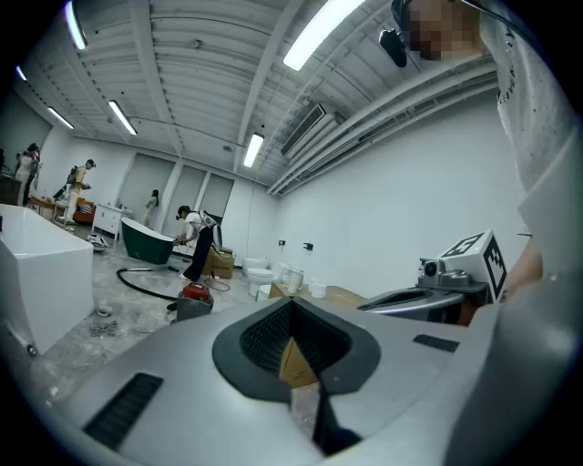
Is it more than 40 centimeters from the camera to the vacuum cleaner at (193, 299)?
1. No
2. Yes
2
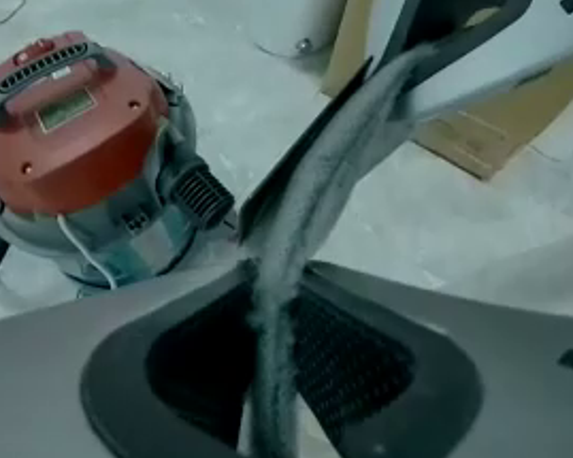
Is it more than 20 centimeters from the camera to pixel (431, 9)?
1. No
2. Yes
1
